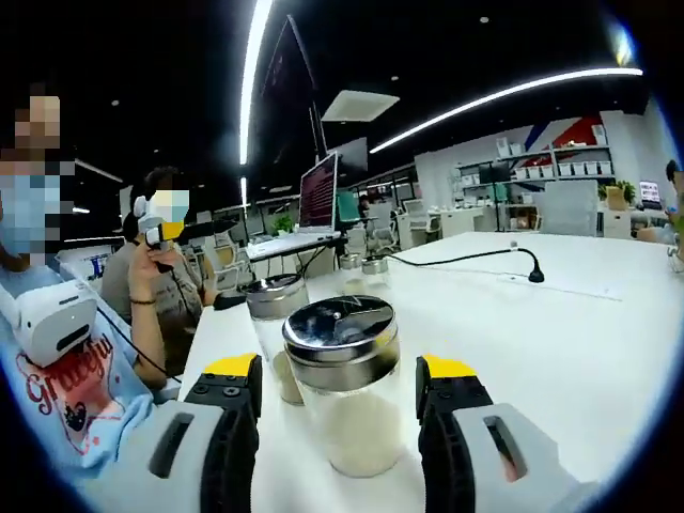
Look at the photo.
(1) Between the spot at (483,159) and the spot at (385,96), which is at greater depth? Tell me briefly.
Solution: The spot at (483,159) sits farther back.
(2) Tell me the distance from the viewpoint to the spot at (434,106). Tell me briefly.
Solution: Somewhere near 9.9 feet.
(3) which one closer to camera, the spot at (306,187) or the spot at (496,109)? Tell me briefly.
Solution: The spot at (306,187) is the nearer one.
